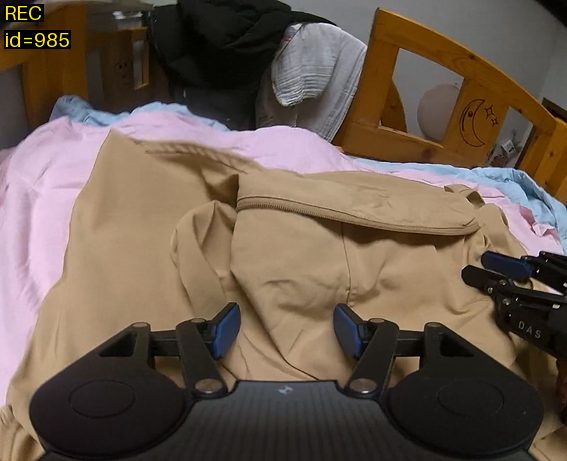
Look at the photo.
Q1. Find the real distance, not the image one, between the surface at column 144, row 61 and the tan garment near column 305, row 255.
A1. 77.7 cm.

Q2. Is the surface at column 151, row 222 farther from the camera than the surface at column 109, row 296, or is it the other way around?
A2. The surface at column 151, row 222.

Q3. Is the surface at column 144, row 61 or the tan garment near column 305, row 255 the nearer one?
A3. The tan garment near column 305, row 255.

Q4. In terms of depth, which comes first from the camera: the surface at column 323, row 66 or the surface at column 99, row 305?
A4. The surface at column 99, row 305.

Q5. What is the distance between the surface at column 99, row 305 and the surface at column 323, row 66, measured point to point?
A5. 77.4 cm.

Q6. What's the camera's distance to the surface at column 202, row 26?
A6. 41.2 cm.

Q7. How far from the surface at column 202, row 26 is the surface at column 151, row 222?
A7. 54.7 cm.

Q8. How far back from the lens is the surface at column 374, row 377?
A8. 6.1 cm.

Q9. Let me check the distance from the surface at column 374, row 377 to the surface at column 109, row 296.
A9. 13.2 cm.

